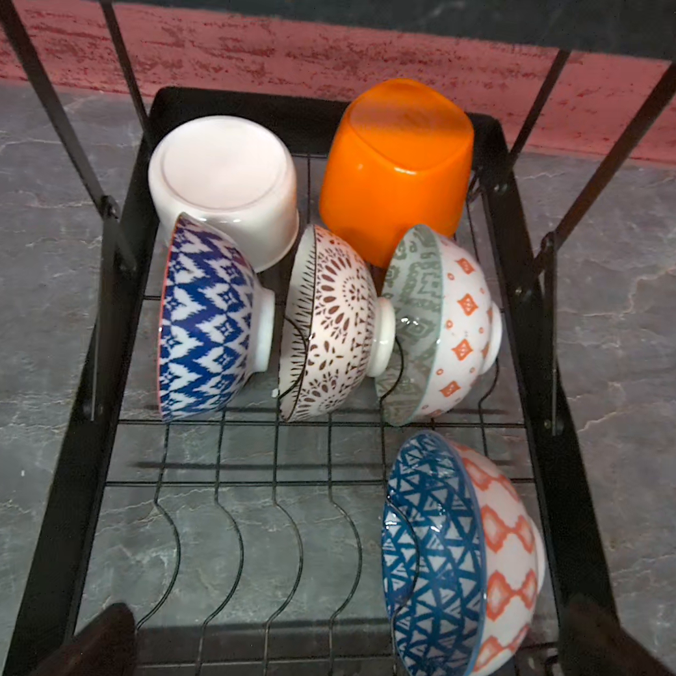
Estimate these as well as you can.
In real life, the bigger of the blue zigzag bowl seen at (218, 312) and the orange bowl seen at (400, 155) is the orange bowl.
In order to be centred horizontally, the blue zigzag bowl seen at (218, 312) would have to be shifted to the right.
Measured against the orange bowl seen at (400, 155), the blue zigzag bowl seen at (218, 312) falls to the left in the image.
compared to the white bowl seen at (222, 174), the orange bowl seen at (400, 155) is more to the right in this shot.
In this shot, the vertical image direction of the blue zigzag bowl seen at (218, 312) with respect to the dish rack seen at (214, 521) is up.
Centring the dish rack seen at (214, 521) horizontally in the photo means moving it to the right.
